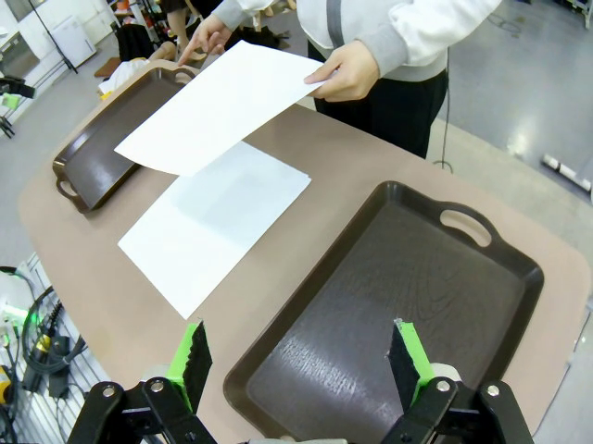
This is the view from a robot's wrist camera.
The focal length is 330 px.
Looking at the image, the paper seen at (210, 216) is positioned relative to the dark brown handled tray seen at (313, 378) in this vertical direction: up.
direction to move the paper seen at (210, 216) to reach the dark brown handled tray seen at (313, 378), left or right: right
